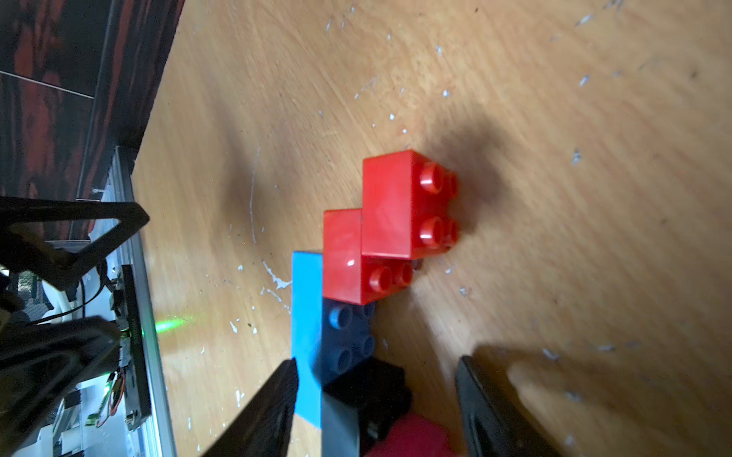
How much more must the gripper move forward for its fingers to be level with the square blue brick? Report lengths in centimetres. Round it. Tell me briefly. The axial distance from the jaws to the square blue brick is 1 cm.
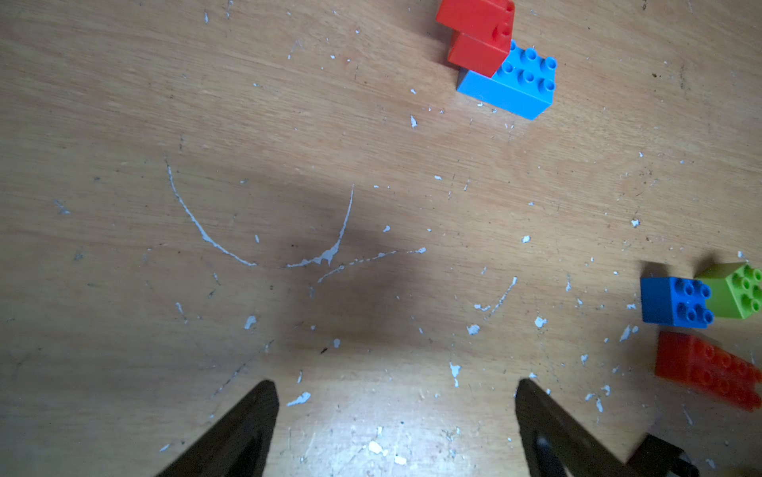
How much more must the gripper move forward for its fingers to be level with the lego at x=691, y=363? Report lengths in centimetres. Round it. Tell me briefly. The axial distance from the jaws to the lego at x=691, y=363 is 6 cm.
